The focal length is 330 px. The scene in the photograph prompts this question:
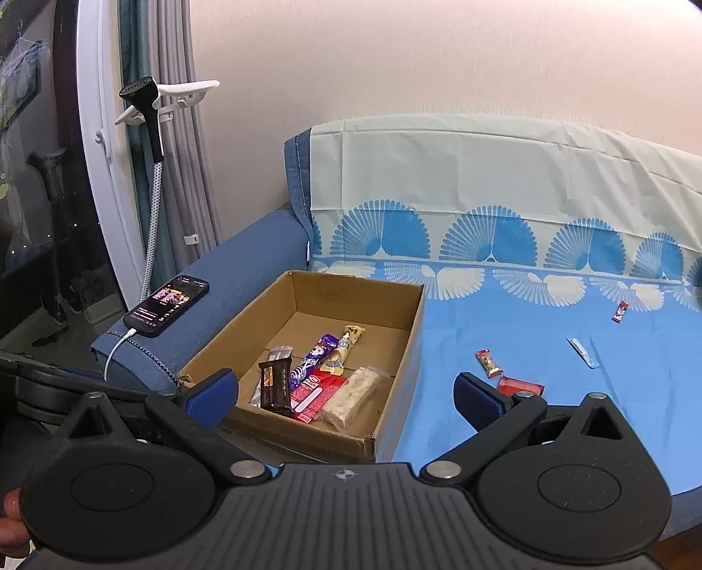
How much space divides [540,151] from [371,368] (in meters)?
0.719

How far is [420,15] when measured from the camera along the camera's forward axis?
754 mm

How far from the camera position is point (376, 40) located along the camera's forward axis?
824 mm

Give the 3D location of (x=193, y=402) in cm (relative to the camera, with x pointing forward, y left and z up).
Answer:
(9.2, 5.0, -3.7)

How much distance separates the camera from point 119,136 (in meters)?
0.887

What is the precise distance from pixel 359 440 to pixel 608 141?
98.9 centimetres

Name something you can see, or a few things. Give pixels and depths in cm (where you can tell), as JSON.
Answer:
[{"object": "dark chocolate bar", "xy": [274, 384], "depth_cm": 49.1}, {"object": "flat red pack", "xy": [520, 387]}, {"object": "phone", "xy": [167, 305], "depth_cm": 48.6}, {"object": "tiny red sweet", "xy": [620, 311], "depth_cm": 63.9}, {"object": "pale puffed bar", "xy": [351, 392], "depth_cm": 46.5}, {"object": "blue stick", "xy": [581, 351], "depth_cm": 55.6}]

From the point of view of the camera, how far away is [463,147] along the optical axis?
31.05 inches

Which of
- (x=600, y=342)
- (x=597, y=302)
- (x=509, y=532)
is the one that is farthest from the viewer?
(x=597, y=302)

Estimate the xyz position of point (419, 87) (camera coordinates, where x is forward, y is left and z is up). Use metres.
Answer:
(0.862, -0.206, 0.595)

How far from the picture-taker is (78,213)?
976mm

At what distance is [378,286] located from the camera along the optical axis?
2.038ft

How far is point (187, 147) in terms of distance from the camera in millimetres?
1023

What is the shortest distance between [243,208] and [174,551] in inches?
50.71

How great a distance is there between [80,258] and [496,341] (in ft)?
5.118

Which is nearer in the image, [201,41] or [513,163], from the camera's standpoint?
[513,163]

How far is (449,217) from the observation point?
33.49 inches

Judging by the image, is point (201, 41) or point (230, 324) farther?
point (201, 41)
